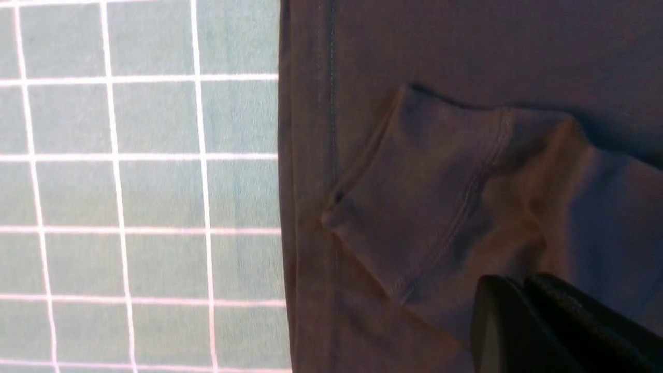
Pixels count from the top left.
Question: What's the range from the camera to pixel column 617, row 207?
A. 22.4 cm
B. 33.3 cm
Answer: A

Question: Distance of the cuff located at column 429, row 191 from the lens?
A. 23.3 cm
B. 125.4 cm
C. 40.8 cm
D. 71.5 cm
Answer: A

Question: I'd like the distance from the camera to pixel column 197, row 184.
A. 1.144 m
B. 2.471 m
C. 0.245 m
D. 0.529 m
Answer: C

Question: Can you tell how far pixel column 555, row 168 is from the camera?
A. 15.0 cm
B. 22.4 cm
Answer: B

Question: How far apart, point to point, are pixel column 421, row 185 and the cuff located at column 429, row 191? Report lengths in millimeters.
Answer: 5 mm.

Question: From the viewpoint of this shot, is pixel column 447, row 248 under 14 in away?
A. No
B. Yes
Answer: B

